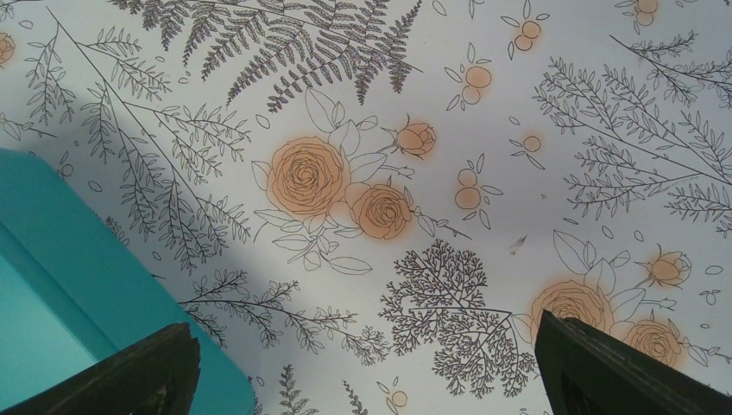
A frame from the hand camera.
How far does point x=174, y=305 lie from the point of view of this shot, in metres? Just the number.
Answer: 0.178
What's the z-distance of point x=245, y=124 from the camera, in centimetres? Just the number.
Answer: 18.5
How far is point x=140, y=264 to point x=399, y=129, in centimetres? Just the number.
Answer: 14.4
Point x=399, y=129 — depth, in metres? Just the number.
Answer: 0.185
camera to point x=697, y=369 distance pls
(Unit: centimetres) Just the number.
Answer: 17.8
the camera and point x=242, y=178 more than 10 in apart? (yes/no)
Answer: no
